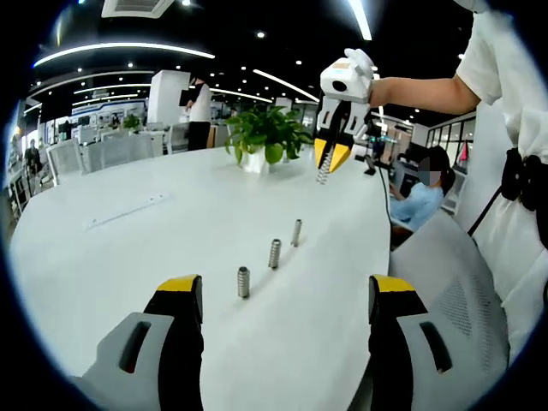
Query: Is it point [142, 227] or point [394, 122] that's closer to the camera? Reply in plain English.
Result: The closer one is point [142, 227].
Query: Checking: how far is point [394, 122] from the pins at [275, 253]? Reply in plain English.
Result: I'd say 650.7 centimetres.
Query: Looking at this photo, would you say the pins at [275, 253] is nearer to the camera than point [302, 98]? Yes or no?
Result: Yes
Query: Estimate the distance from the camera to point [145, 105]. Reply in plain English.
Result: About 415.1 centimetres from the camera.
Query: how far apart point [345, 288] and point [371, 173]
Reply in plain English.
Result: Roughly 110.0 centimetres.
Query: Work out how far point [423, 236] is from the camera's viewpoint. Reply in plain English.
Result: I'd say 28.2 centimetres.
Query: Quick one: point [345, 288] nearer the lens than point [371, 173]? Yes or no?
Result: Yes
Query: Checking: how far is point [145, 105] from point [302, 98]? Reply in plain English.
Result: roughly 538.6 centimetres
